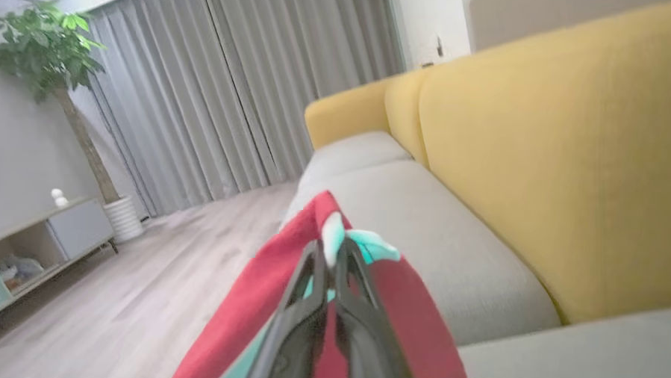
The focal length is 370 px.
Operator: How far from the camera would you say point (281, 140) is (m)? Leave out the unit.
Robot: 3.744
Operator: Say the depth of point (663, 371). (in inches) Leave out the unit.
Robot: 12.5
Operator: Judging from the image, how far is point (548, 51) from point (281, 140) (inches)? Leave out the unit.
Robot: 129.3
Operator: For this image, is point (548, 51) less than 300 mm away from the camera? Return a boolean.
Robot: false
